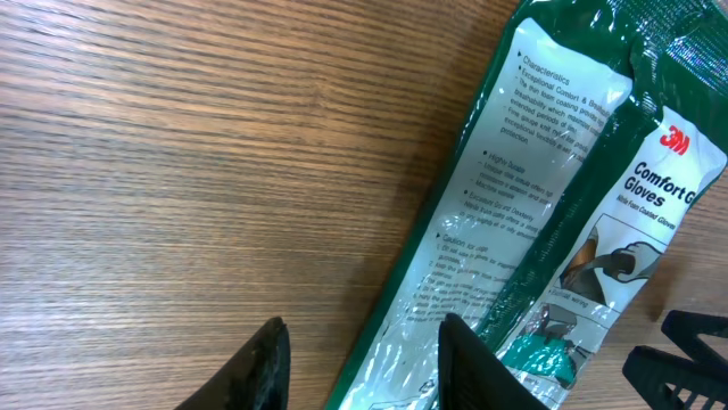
Q1. how far is it the spot at pixel (419, 321) to the spot at pixel (325, 32)
(a) 116 millimeters
(b) 82 millimeters
A1. a

Q2. how far is it the spot at pixel (93, 146) to the spot at pixel (336, 50)
(a) 142 millimeters
(b) 80 millimeters
A2. b

Q3. how far is it the spot at pixel (662, 96) to the spot at pixel (553, 344)
(a) 55 millimeters
(b) 25 millimeters
(c) 12 millimeters
(d) 119 millimeters
A3. d

Q4. which one closer to camera, the spot at pixel (662, 96) or the spot at pixel (553, 344)?
(a) the spot at pixel (553, 344)
(b) the spot at pixel (662, 96)
A4. b

Q5. I want the one farther from the camera, the spot at pixel (336, 50) or the spot at pixel (419, 321).
(a) the spot at pixel (336, 50)
(b) the spot at pixel (419, 321)
A5. b

Q6. Find the distance between the spot at pixel (262, 175) and the camera.
(a) 127 millimeters
(b) 219 millimeters
A6. a

Q7. Taking 59 millimeters as the threshold, is the spot at pixel (325, 32) beyond it from the camera?
(a) Yes
(b) No
A7. a

Q8. Depth to the spot at pixel (93, 146), please.
(a) 161 millimeters
(b) 76 millimeters
(c) 235 millimeters
(d) 111 millimeters
A8. d

